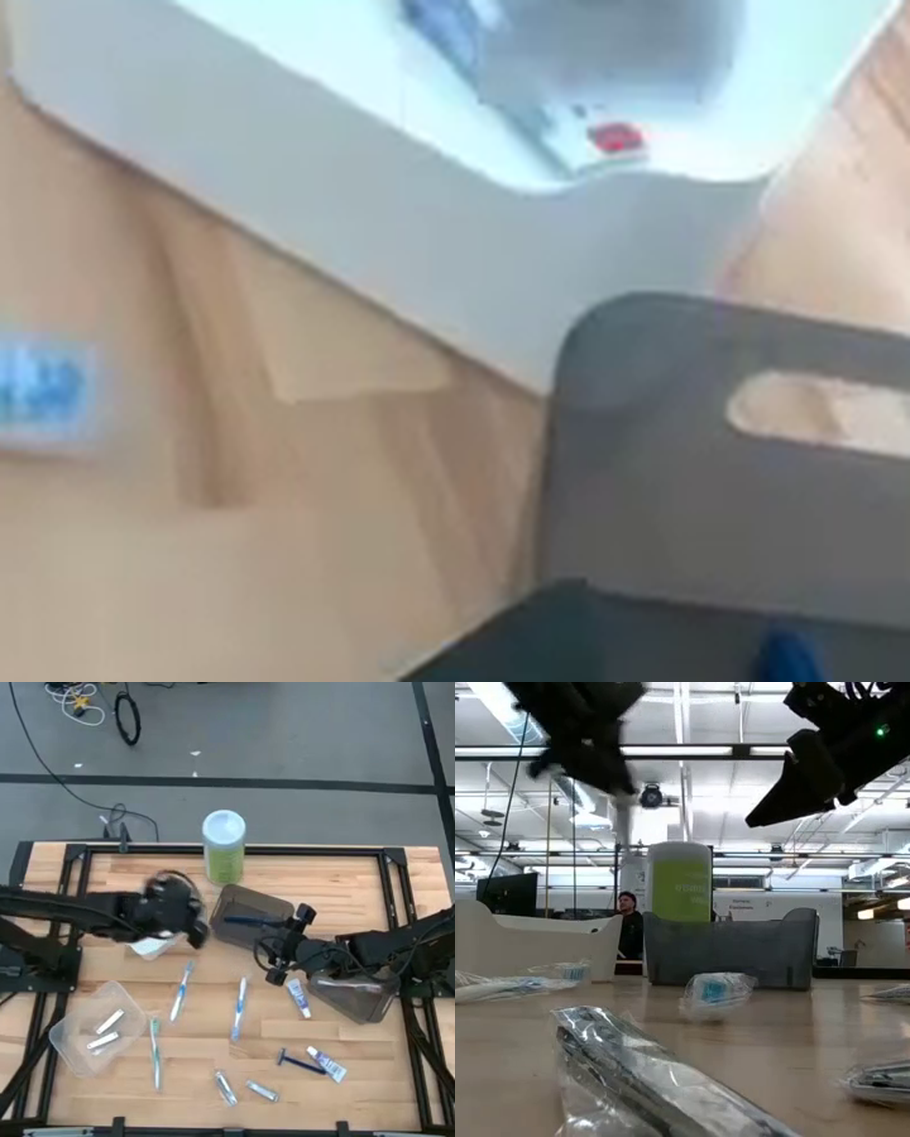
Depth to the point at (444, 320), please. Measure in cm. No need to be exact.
Its depth is about 35 cm.

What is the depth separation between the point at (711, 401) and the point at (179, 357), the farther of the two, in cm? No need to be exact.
6 cm more distance.

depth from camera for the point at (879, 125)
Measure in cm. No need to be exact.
It's 47 cm away.

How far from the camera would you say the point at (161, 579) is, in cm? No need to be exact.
It's 30 cm away.

